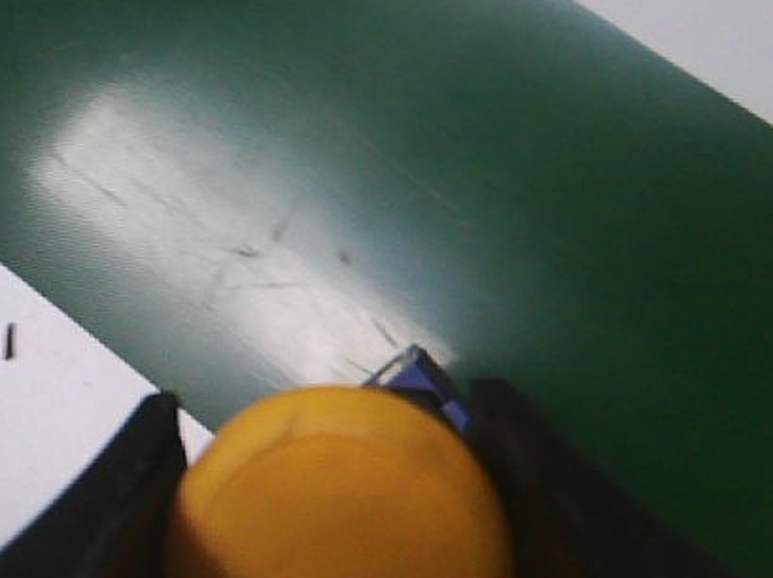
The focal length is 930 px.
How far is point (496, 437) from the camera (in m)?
0.097
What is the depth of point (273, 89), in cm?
25.4
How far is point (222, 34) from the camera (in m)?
0.259
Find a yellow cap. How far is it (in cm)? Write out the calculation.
Position in the image: (339, 541)
Opposite edges: (169, 534), (507, 534)
Apparent size = 507 - 169 = 338 px
True size: about 3.4 cm
Depth = focal length * true size / apparent size = 930 * 3.4 / 338 = 9.4 cm
